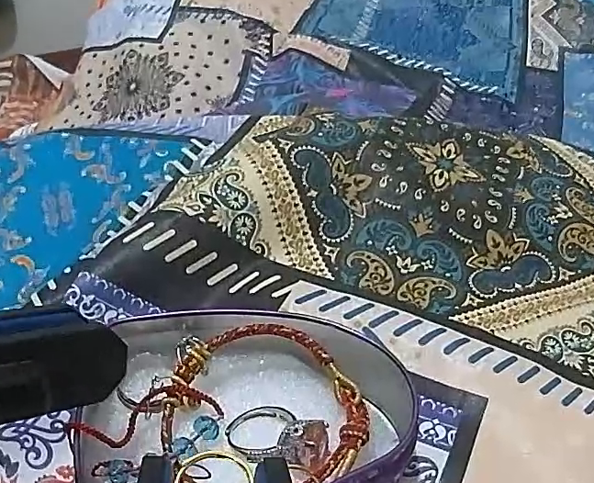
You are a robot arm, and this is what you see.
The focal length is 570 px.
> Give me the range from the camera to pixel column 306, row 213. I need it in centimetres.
Around 25.0 centimetres.
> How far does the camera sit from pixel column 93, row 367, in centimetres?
Somewhere near 11.4 centimetres.
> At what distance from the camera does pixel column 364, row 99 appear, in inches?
Estimated at 15.4 inches.
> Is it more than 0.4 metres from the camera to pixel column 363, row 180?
Nope.
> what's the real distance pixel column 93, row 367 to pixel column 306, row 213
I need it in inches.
My estimate is 5.9 inches.
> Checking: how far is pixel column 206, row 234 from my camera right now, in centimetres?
I'd estimate 23.5 centimetres.
